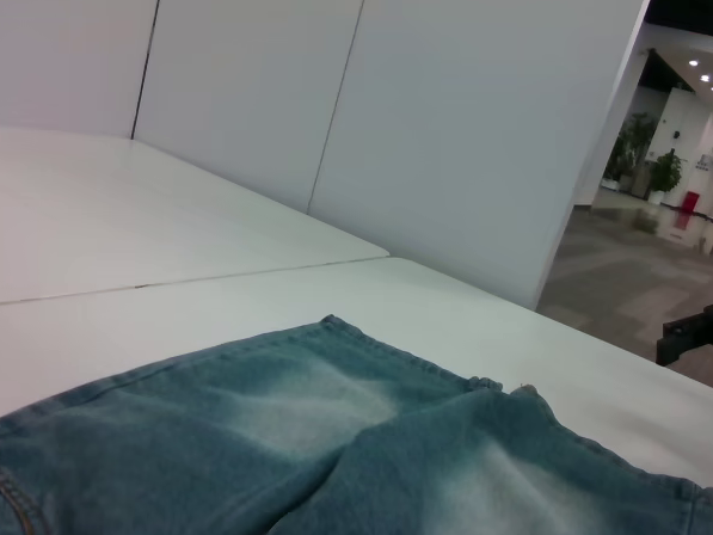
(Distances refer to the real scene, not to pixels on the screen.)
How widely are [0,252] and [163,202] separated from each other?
0.347m

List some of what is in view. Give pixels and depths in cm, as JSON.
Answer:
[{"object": "shorts", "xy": [342, 454], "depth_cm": 42.4}, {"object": "open hallway", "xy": [651, 265], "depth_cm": 577.0}, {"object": "white table", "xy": [163, 216], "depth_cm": 90.7}]

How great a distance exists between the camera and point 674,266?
19.673 ft

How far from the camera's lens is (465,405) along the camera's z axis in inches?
20.42

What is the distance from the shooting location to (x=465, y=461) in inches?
19.09

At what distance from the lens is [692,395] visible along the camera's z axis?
2.592ft

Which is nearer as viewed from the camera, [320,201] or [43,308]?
[43,308]

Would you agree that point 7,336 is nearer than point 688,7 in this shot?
Yes

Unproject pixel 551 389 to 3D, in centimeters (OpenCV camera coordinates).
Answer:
(18.4, 11.6, 69.1)

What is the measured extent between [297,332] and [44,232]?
29.0 centimetres

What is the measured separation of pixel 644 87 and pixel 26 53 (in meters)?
5.865

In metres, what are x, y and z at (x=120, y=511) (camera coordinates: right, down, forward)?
(-0.113, 0.117, 0.351)

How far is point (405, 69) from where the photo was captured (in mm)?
1065

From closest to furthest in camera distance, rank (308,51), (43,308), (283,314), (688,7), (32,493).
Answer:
1. (32,493)
2. (43,308)
3. (283,314)
4. (308,51)
5. (688,7)

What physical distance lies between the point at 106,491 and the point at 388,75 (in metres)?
0.837

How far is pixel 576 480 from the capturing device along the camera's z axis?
0.516 m

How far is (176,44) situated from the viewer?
4.165ft

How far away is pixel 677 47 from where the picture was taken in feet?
19.015
